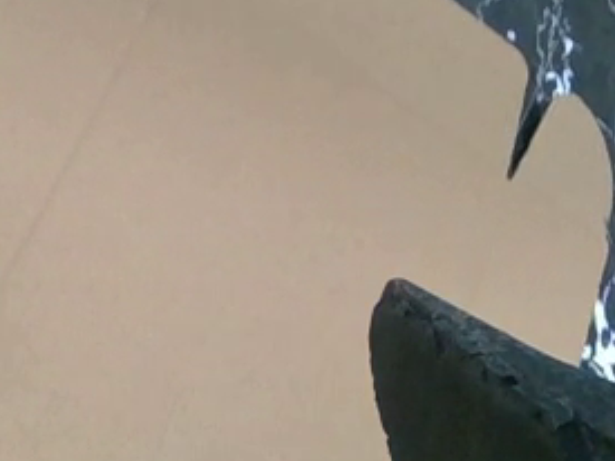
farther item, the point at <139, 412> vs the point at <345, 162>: point at <345, 162>
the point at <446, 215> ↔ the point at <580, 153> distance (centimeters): 9
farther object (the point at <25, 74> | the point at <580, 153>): point at <580, 153>
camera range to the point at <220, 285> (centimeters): 36
